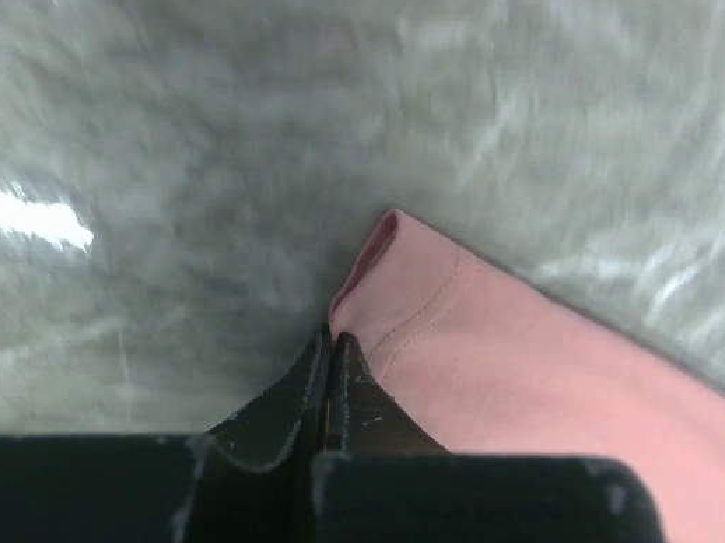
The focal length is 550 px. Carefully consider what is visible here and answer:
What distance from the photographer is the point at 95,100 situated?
0.357ft

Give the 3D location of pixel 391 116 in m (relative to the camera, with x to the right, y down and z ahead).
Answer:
(0.007, -0.036, 0.129)

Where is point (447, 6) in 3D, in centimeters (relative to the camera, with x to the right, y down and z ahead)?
(1.9, -5.9, 12.1)

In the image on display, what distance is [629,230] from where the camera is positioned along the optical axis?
168mm

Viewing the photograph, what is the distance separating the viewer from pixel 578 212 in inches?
6.25

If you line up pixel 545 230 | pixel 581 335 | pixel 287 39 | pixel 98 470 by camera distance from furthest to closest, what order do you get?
pixel 581 335, pixel 545 230, pixel 287 39, pixel 98 470

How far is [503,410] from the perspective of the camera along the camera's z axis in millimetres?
183

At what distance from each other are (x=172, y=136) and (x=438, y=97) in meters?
0.06

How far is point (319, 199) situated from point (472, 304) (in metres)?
0.06

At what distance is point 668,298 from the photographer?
0.19 metres

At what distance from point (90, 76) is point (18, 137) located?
0.02 m

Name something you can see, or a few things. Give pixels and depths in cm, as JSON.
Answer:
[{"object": "dusty salmon-pink short-sleeved cloth t-shirt", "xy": [543, 386], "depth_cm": 18.4}]

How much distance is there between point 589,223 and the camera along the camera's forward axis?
0.531 feet

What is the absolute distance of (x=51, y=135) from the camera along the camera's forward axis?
10.9 centimetres

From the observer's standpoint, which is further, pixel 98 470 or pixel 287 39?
pixel 287 39

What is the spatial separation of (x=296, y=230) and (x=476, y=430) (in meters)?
0.10

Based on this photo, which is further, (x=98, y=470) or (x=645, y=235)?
(x=645, y=235)

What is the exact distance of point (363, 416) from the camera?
87mm
